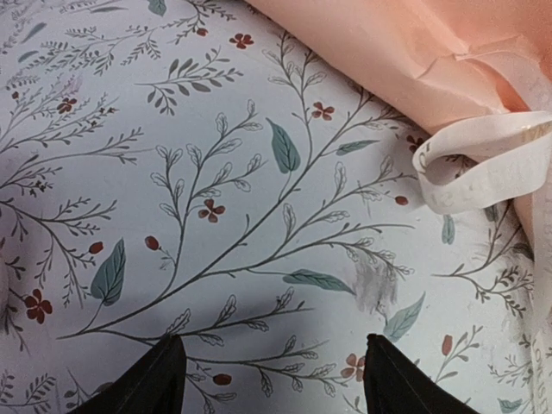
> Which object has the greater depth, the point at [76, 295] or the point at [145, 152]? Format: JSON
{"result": "point at [145, 152]"}
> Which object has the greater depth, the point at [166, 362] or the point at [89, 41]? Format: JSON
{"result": "point at [89, 41]"}
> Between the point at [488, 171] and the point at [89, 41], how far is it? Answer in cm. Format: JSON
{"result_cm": 27.8}
